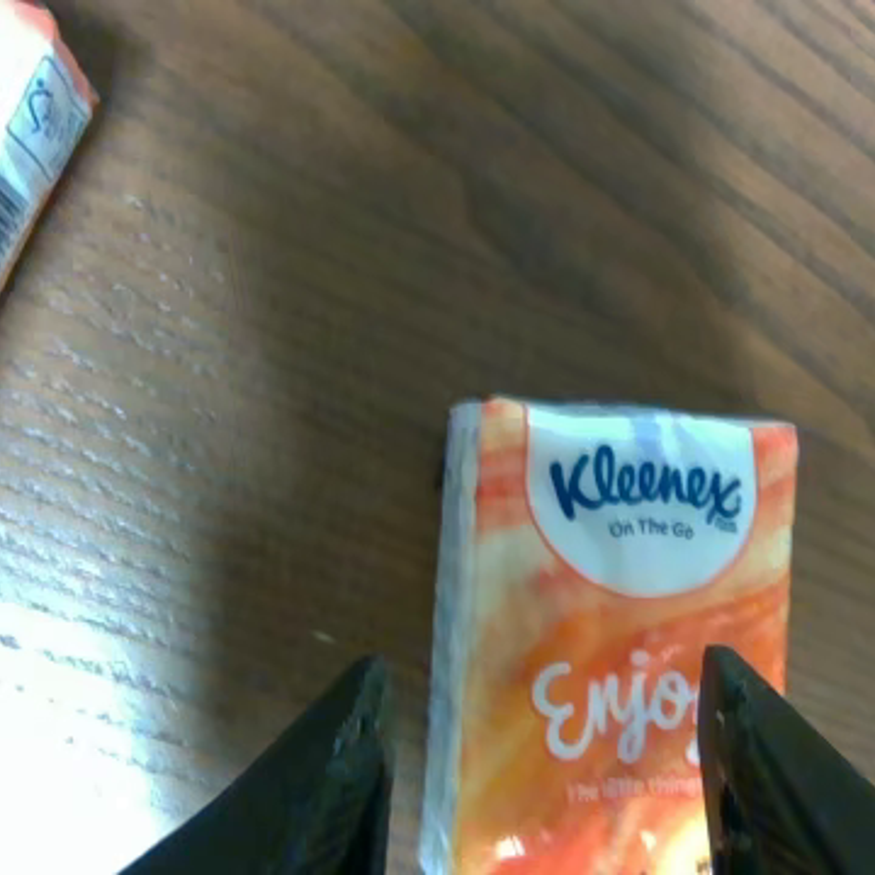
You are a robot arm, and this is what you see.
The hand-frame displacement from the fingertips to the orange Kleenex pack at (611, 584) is 0.011 metres to the right, 0.009 metres up and 0.016 metres forward.
